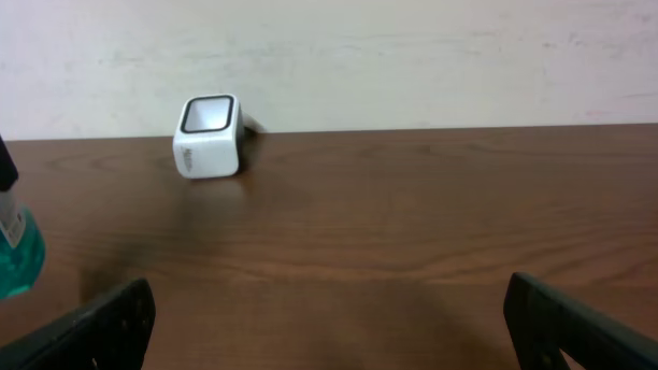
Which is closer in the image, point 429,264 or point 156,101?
point 429,264

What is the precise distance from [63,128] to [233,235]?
0.509m

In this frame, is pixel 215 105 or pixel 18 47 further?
pixel 18 47

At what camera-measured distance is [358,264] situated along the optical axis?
339mm

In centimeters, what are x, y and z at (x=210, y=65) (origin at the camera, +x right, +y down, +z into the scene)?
(-19.6, -19.8, 56.9)

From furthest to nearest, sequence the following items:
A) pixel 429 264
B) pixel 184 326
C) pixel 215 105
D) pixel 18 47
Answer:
pixel 18 47 > pixel 215 105 > pixel 429 264 > pixel 184 326

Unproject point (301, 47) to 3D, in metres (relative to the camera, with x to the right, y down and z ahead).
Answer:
(-0.043, -0.215, 0.544)

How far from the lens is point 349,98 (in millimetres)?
580

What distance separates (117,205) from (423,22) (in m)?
0.499

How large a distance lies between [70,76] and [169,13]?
23.0 centimetres

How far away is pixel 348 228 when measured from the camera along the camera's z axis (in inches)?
15.23

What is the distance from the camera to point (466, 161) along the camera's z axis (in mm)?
499

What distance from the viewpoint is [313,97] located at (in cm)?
58.4

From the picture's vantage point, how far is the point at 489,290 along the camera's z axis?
30.4 cm

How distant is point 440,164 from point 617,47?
318mm

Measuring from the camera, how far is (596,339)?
6.6 cm

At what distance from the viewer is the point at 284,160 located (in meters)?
0.534
